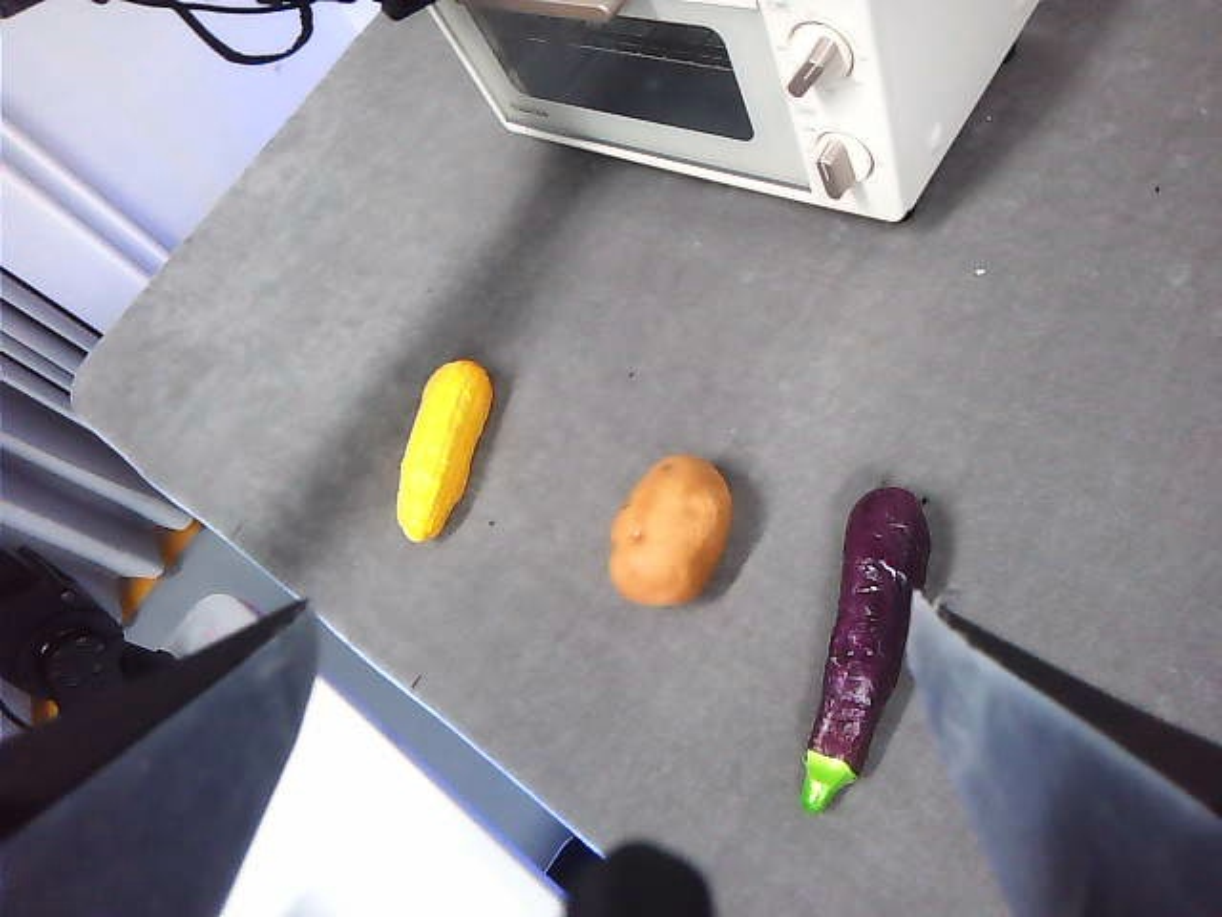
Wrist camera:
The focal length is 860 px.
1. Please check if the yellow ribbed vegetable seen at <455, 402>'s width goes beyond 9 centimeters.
Nope.
